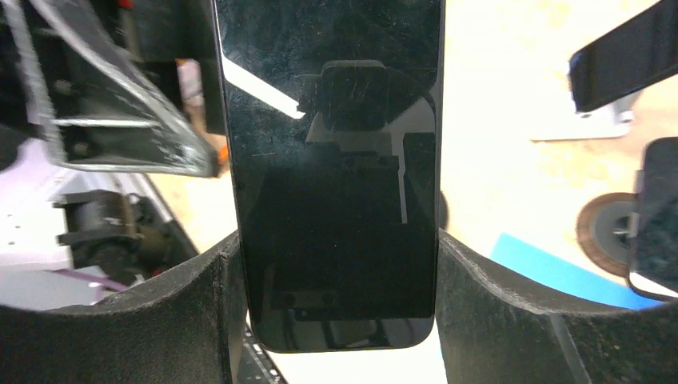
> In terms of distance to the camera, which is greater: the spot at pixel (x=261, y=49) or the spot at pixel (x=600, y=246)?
For the spot at pixel (x=261, y=49) versus the spot at pixel (x=600, y=246), the deeper object is the spot at pixel (x=600, y=246).
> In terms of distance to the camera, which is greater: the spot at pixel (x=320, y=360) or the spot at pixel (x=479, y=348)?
For the spot at pixel (x=320, y=360) versus the spot at pixel (x=479, y=348), the deeper object is the spot at pixel (x=320, y=360).
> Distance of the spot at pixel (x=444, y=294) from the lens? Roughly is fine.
Measured from the camera, the spot at pixel (x=444, y=294) is 12 cm away.
